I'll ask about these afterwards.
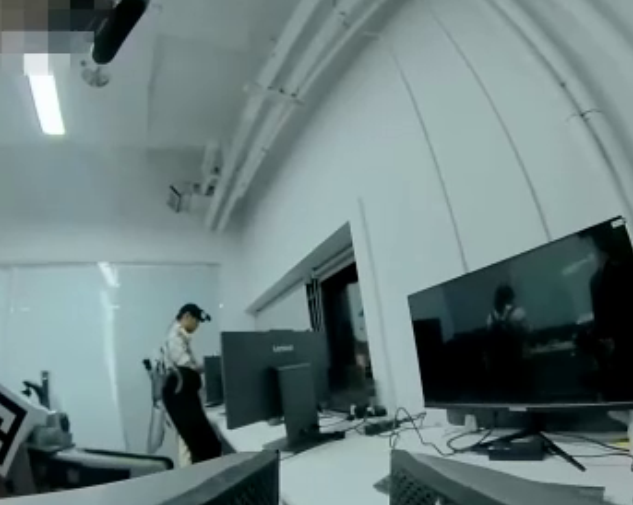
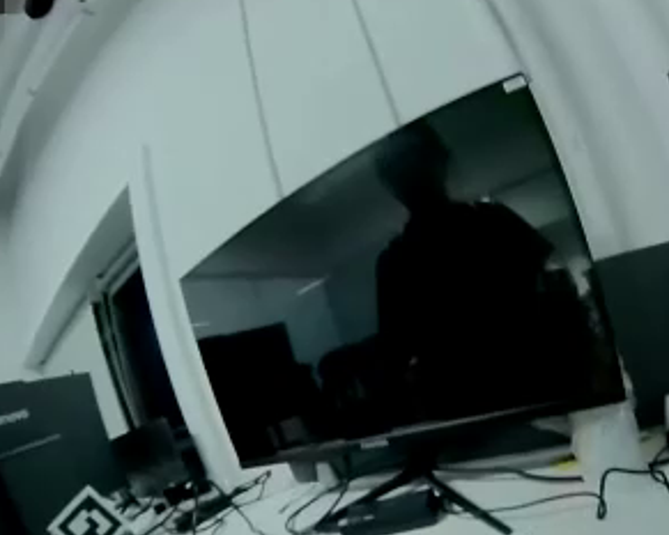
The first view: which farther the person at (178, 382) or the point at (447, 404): The person at (178, 382).
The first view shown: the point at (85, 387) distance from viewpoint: 7.2ft.
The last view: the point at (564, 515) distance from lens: 0.8ft.
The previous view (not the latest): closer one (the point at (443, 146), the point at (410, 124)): The point at (443, 146).
